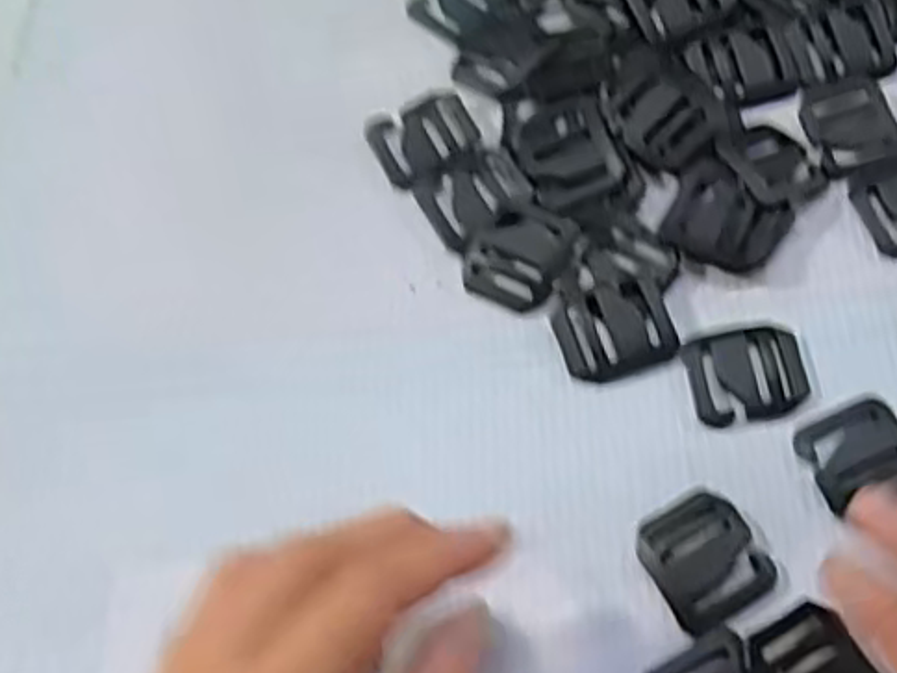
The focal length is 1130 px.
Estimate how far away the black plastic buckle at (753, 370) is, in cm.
34.1
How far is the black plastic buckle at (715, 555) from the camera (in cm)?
31.5
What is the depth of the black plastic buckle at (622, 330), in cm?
34.8
